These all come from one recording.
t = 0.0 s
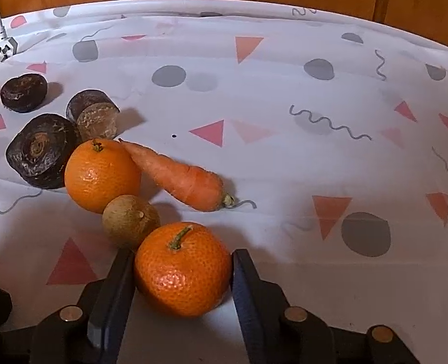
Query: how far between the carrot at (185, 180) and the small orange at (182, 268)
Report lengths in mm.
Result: 55 mm
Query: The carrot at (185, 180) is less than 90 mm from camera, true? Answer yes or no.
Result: no
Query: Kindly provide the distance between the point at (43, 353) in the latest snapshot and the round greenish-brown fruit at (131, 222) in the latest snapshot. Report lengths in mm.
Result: 75 mm
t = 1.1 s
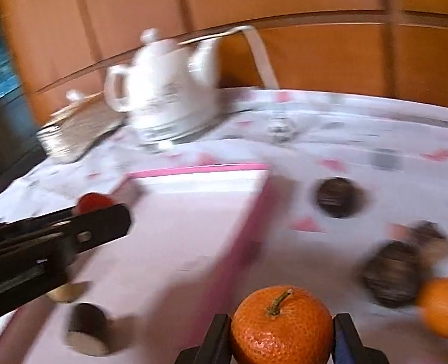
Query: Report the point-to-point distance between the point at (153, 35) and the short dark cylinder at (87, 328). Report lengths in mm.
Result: 454 mm
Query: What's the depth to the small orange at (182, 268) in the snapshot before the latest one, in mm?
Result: 101 mm
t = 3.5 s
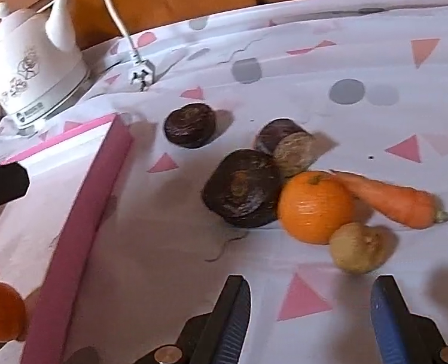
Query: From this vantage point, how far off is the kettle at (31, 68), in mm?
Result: 454 mm
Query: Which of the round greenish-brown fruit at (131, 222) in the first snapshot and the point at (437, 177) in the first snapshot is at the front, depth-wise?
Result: the round greenish-brown fruit at (131, 222) in the first snapshot
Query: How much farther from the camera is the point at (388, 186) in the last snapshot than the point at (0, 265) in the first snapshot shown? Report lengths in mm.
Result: 58 mm
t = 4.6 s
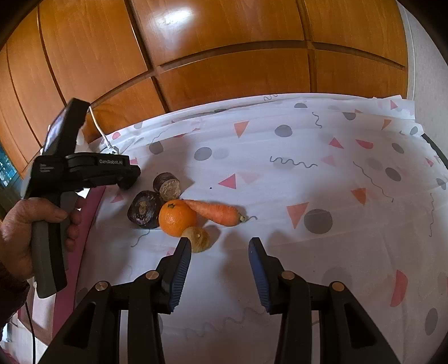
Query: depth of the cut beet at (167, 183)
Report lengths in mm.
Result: 208 mm
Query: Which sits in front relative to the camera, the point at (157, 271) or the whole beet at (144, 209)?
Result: the point at (157, 271)
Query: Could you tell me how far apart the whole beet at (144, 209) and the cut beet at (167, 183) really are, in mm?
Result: 43 mm
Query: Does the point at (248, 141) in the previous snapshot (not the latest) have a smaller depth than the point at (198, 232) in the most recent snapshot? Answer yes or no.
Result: no
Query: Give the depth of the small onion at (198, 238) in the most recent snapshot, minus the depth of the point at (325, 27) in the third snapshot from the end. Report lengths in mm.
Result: -288 mm
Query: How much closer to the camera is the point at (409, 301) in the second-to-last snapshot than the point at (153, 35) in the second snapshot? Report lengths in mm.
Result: 343 mm
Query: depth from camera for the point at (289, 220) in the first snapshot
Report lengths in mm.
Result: 155 mm
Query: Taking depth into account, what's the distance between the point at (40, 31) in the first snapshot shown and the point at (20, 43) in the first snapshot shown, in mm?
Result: 37 mm
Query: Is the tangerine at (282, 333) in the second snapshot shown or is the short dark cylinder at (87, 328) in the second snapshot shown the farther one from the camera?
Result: the short dark cylinder
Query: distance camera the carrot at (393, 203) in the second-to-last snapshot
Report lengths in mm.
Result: 173 mm
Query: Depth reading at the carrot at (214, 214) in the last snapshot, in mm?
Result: 168 mm
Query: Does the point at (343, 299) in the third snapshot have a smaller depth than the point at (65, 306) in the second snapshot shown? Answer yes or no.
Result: yes
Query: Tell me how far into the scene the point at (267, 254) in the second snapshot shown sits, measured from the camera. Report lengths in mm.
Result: 254 mm
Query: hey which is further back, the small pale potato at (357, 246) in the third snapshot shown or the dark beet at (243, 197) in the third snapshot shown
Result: the dark beet
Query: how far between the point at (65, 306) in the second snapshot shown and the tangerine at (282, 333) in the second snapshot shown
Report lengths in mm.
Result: 252 mm
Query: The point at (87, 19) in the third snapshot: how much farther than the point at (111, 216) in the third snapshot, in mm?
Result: 302 mm
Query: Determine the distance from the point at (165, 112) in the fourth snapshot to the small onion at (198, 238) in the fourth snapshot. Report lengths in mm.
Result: 406 mm
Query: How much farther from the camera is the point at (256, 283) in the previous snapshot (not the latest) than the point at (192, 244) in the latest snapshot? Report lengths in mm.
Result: 39 mm
